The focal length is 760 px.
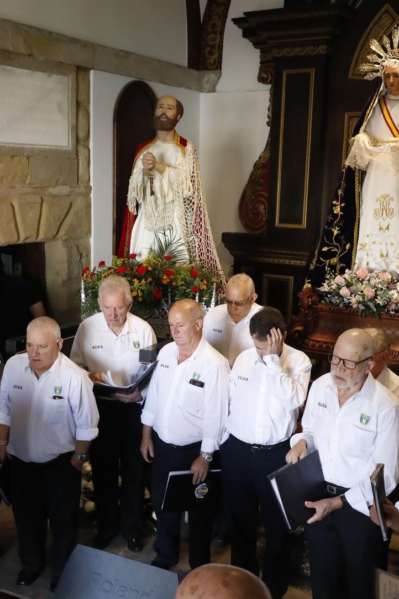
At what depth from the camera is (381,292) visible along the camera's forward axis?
710 cm

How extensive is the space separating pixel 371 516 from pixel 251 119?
24.2 ft

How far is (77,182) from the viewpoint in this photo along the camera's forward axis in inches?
324

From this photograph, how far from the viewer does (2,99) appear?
23.2 ft

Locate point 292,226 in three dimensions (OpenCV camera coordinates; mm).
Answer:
(1130, -878, 9315)

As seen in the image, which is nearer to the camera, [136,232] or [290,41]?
[136,232]

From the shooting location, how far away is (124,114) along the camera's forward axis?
29.2 ft

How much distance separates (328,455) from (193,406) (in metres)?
1.09

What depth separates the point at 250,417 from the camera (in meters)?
4.41

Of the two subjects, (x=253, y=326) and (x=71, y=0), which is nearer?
(x=253, y=326)

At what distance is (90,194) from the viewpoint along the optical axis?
842 cm

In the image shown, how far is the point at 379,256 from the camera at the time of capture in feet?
24.7

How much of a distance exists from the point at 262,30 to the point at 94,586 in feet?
25.6

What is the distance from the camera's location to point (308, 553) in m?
4.66

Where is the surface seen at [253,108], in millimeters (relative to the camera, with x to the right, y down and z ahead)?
(701, -2479, 10042)

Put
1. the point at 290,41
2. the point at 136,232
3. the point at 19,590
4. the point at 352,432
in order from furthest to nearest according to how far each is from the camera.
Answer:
the point at 290,41
the point at 136,232
the point at 19,590
the point at 352,432

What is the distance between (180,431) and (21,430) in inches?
38.5

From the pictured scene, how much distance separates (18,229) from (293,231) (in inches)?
137

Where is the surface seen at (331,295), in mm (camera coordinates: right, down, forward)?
(1295, -30, 7445)

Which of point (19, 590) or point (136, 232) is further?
point (136, 232)

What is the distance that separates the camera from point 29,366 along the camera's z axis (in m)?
4.57

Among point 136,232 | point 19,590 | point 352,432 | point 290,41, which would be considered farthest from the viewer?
point 290,41

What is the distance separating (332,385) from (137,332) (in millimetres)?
1748
